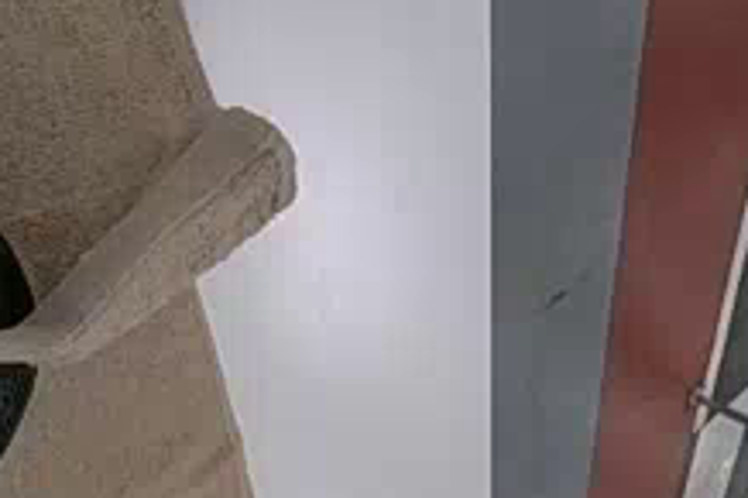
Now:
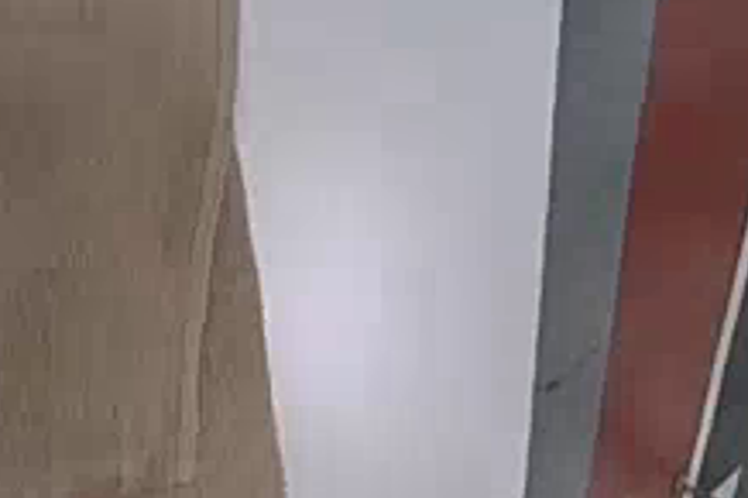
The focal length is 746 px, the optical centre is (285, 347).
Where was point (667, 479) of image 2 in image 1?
[681, 392]
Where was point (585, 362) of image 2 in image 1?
[593, 274]
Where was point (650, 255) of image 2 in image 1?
[660, 160]
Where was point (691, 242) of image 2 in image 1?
[704, 145]
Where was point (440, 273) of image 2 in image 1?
[373, 144]
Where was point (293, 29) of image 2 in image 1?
out of view
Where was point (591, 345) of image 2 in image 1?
[600, 256]
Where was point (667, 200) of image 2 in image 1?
[677, 101]
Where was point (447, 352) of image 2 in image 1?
[389, 230]
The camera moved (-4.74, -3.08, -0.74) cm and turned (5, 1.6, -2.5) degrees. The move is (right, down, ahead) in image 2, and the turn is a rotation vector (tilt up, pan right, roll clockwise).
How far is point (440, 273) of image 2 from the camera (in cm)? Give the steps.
Same point in image 1: (373, 144)
Lens distortion: small
With the camera's turn undone = (373, 144) rotated by (-5, -1.6, 2.5) degrees = (358, 216)
Disparity in x = 358 - 440 = -82 px
Pixels from centre = 358 - 285 = 73 px
Depth = (focal length × move right - pixels from centre × move ahead) / disparity = (746 × (-4.74) - 73 × (-0.74)) / (-82) = (-3536.04 - (-54.02)) / (-82) = -3482.02 / (-82) = 42.5 cm
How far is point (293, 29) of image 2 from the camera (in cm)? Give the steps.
Same point in image 1: out of view, so can't triangulate
Depth ≈ 30.7 cm
